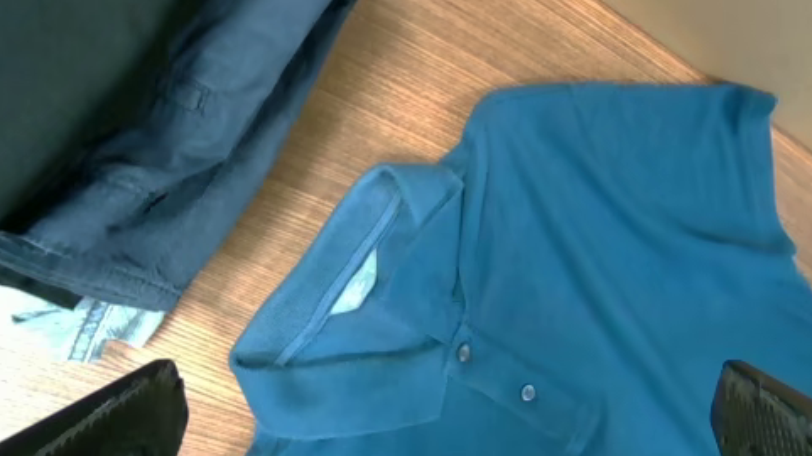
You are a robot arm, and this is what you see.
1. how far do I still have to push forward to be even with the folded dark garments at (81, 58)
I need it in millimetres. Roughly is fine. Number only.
141
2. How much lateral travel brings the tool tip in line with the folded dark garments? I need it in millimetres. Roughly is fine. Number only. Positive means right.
-143
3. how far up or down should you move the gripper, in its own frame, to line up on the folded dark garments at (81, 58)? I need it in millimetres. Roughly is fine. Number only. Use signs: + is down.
-27
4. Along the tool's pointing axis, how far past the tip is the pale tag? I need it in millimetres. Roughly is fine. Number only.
225
